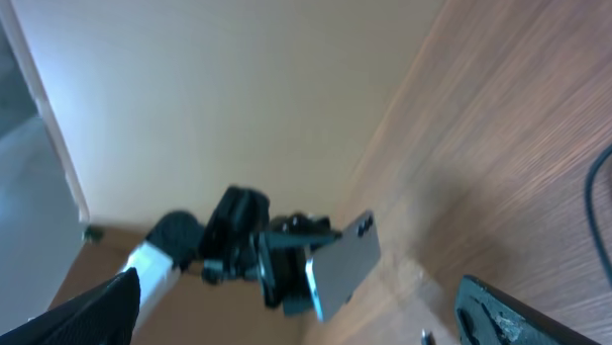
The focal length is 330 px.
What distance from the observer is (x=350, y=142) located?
74.0 centimetres

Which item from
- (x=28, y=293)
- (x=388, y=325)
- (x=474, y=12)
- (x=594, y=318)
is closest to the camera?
(x=594, y=318)

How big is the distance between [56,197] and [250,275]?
223.7 centimetres

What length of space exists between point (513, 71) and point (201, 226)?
0.404 metres

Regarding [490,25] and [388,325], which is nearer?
[490,25]

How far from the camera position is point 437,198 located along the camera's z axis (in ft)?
1.327

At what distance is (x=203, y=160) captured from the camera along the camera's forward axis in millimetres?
828

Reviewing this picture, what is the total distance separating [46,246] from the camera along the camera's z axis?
6.016 feet

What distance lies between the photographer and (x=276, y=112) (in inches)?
27.34

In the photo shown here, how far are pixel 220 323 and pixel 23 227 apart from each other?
1.689m

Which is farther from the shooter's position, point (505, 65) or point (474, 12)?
point (474, 12)

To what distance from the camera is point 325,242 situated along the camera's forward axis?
35.7cm

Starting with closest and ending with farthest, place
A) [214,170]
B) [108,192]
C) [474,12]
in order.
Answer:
1. [474,12]
2. [214,170]
3. [108,192]

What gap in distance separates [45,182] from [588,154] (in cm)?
266.1

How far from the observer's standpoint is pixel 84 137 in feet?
2.636

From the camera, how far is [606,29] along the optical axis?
0.768 feet

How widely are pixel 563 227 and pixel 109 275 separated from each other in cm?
113.1

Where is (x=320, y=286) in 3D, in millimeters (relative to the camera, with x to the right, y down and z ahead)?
(14, 111, 319)

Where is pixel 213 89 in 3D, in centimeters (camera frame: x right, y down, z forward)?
(-18.9, -16.9, 66.3)

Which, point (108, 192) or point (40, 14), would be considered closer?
point (40, 14)

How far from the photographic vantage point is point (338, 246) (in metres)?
0.347

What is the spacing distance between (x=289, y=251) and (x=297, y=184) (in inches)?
18.38

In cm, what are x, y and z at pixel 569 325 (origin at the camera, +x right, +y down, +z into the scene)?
(16.8, 9.8, 21.3)
